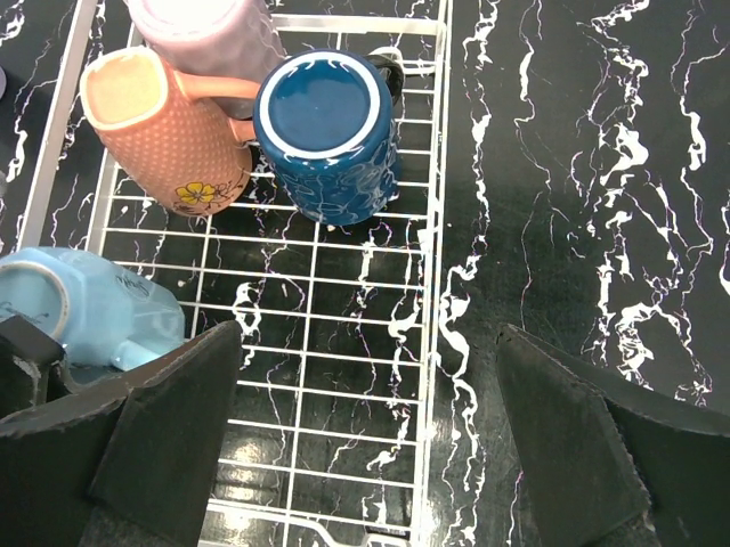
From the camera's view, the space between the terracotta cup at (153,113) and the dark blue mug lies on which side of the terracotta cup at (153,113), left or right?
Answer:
Right
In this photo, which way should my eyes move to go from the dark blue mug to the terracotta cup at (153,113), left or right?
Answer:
Left
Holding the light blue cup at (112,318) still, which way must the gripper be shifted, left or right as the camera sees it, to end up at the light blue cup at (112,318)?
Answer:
Left
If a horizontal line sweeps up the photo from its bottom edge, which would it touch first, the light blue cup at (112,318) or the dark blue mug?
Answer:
The light blue cup
